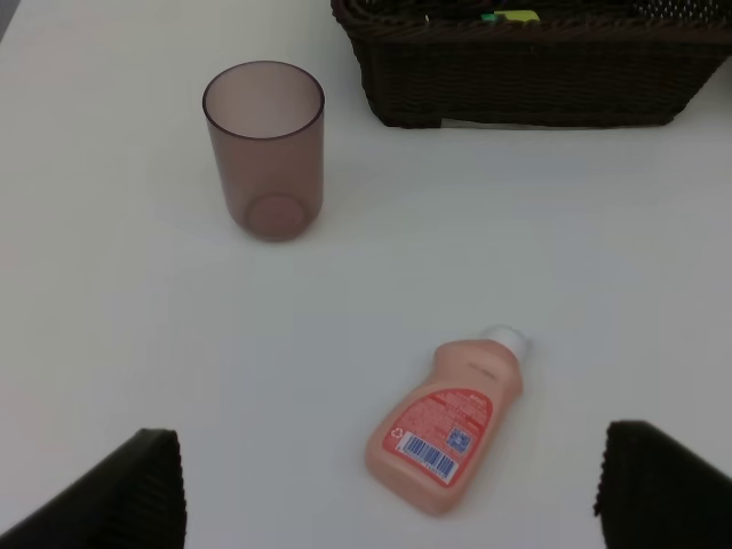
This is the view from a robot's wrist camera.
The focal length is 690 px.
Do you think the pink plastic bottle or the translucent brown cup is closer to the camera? The pink plastic bottle
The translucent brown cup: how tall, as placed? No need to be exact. Roughly 10cm
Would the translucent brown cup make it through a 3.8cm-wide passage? No
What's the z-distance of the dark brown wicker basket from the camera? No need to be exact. Roughly 47cm
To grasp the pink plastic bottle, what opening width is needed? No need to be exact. Roughly 5cm
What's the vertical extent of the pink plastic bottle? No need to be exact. Roughly 3cm
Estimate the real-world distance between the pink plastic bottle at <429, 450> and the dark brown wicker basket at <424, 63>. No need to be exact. Roughly 26cm
